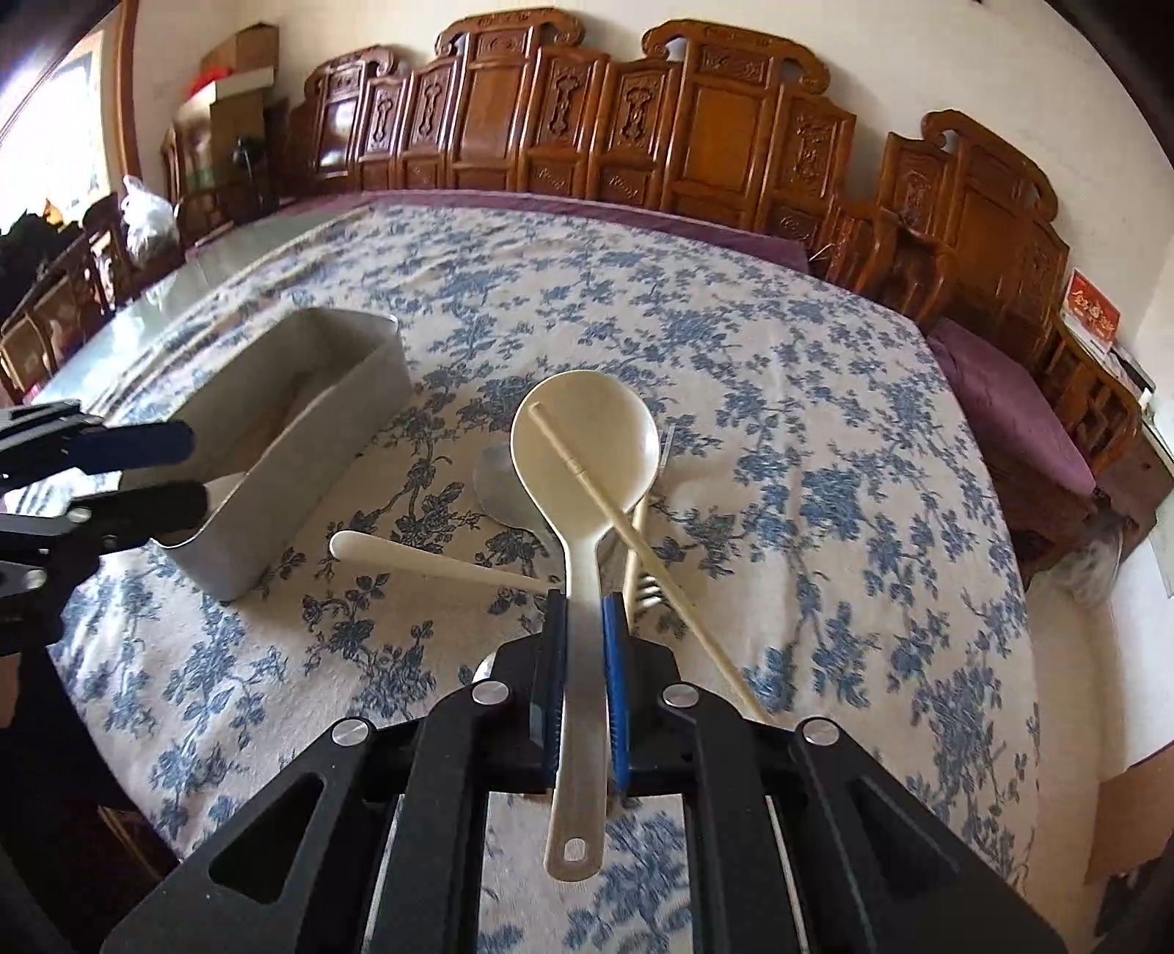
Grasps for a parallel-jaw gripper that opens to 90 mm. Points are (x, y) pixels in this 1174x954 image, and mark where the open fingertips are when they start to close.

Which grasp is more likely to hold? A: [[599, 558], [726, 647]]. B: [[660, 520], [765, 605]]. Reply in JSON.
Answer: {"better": "A", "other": "misses"}

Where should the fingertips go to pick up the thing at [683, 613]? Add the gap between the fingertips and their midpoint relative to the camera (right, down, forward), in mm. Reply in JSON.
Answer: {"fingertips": [[649, 660], [689, 560]], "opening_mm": 53, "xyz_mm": [36, 47, 185]}

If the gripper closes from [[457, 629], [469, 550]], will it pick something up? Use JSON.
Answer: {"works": true}

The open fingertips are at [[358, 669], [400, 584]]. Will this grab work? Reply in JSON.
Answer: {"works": false, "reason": "finger_hits_object"}

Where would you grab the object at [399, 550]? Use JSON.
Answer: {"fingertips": [[412, 621], [456, 547]]}

